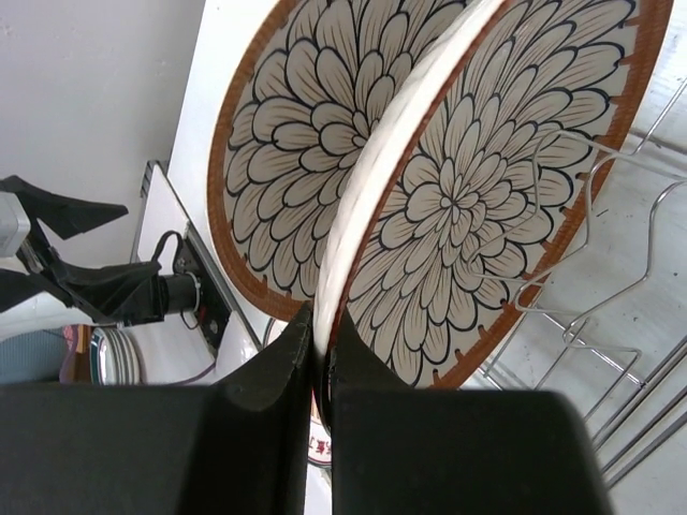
1. pixel x=368, y=338 vs pixel x=300, y=84, which is further away
Pixel x=368, y=338.
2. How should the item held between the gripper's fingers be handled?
It should be gripped firmly but gently by its rim and lowered slowly, so that it does not slip or chip.
3. What's the distance to pixel x=150, y=144 from the camera position? Roughly is fine. Spell it out.
Eighty-two centimetres.
4. distance pixel x=414, y=310 and the petal plate at x=472, y=204
Roughly is fine. Spell it out.
Five centimetres.
5. So which is further, the petal plate at x=472, y=204 or pixel x=96, y=189?
Pixel x=96, y=189.
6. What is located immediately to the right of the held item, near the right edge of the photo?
A metal wire rack
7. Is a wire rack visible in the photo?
Yes, a metal wire rack is visible on the right side.
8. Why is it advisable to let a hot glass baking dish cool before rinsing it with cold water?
A sudden change in temperature can cause the glass to crack or shatter.
